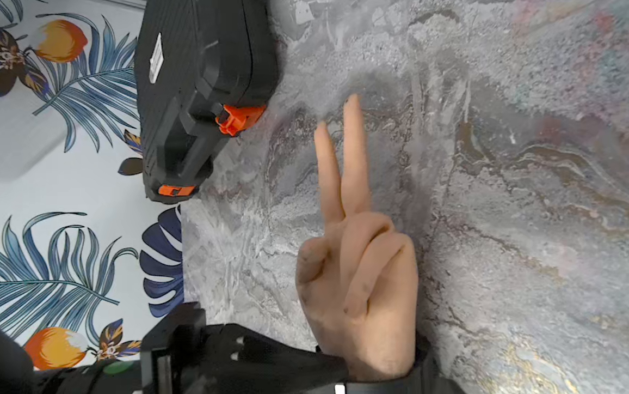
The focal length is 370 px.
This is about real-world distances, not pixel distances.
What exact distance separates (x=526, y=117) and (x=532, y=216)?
1.88 inches

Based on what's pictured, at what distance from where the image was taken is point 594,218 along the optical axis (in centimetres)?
16.1

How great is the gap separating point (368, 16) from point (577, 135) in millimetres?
174

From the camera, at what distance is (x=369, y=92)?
28.0 centimetres

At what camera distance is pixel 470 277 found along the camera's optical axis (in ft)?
0.698

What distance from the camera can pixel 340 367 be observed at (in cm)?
20.0

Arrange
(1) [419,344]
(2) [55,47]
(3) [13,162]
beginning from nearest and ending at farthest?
(1) [419,344]
(3) [13,162]
(2) [55,47]

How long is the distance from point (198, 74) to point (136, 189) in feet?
1.488

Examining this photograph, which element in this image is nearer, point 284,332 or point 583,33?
point 583,33

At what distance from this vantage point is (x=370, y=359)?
0.203 meters

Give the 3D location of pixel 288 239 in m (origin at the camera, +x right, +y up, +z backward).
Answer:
(-0.027, -0.041, -0.383)

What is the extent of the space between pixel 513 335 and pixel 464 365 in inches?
1.50

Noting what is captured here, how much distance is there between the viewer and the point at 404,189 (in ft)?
0.832

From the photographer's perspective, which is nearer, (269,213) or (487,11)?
(487,11)

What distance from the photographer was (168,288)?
766mm

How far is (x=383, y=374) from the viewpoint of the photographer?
0.202 m

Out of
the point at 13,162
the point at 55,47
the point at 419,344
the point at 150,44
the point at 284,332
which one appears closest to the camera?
the point at 419,344

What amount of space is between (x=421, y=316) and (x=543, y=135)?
12.8 centimetres

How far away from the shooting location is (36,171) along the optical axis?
65.9cm

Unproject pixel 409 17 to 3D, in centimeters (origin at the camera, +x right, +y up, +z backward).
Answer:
(6.6, 11.5, -24.7)

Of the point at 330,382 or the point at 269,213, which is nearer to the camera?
the point at 330,382

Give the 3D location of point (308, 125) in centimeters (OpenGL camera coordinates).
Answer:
(-0.5, 6.4, -34.9)

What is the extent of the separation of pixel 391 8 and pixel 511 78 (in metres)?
0.109
